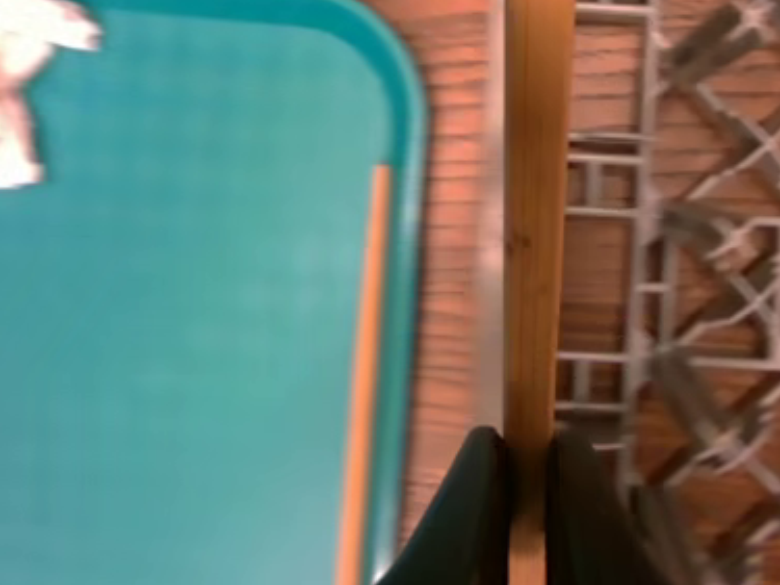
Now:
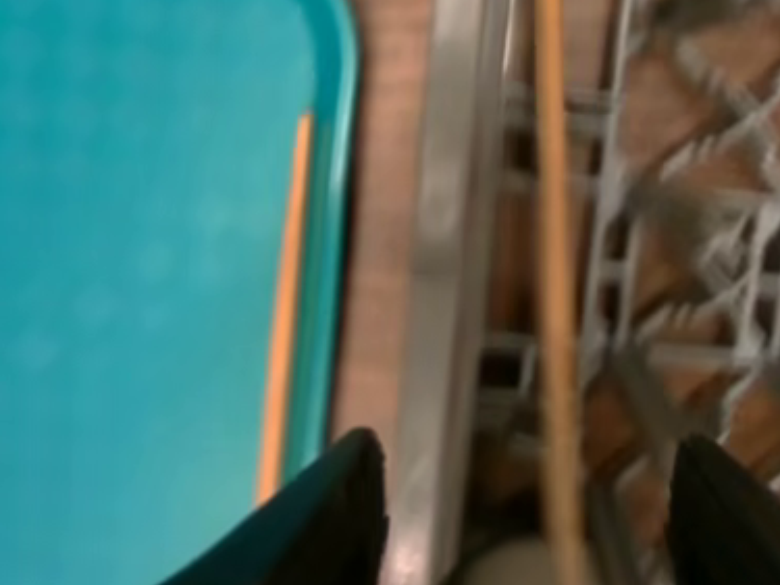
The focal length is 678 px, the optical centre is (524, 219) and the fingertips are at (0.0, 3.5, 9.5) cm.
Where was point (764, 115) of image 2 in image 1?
[777, 141]
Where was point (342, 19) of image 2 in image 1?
[411, 82]
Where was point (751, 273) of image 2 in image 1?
[779, 289]
